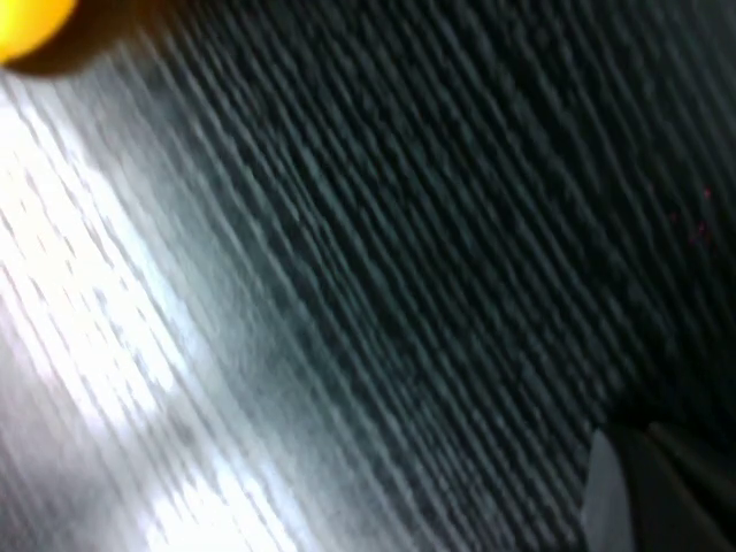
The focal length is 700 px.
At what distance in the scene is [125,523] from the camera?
0.149 m

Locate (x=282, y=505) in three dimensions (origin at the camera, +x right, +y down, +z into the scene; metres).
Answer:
(-0.017, 0.043, 0.140)

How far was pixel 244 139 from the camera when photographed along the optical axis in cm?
13.2

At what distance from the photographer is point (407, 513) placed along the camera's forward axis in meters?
0.133

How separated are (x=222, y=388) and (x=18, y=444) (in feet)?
0.169

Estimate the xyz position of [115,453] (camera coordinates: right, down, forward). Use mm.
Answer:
(-53, 34, 148)

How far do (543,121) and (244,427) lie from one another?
0.080m

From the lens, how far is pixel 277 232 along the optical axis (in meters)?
0.133

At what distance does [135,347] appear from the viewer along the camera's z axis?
144 mm

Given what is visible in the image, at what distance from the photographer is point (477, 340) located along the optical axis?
4.96 inches

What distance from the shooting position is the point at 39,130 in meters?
0.142

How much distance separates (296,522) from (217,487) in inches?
0.70

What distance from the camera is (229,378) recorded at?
138 millimetres

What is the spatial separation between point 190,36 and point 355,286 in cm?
5.7

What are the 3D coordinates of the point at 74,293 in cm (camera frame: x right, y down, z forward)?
(-6.0, 0.1, 14.5)

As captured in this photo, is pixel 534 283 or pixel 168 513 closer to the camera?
pixel 534 283

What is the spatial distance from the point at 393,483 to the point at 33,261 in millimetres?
87

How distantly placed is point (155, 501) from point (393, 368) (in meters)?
0.060

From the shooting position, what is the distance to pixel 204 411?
14.1 centimetres

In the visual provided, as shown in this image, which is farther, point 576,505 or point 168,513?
point 168,513
